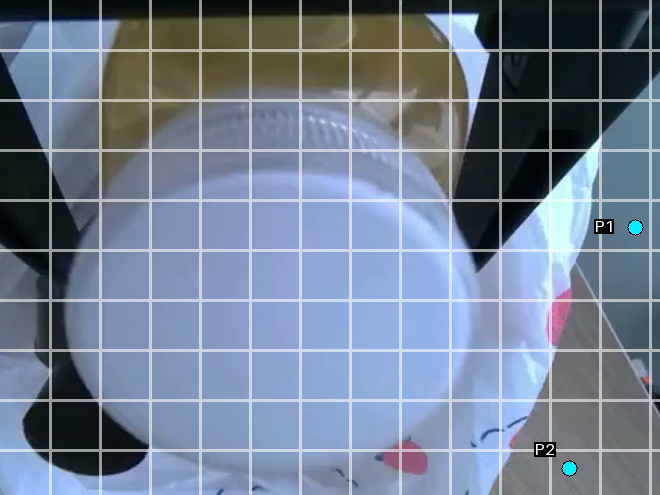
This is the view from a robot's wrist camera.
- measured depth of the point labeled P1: 105.9 centimetres
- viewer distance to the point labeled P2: 36.4 centimetres
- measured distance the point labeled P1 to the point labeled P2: 88.8 centimetres
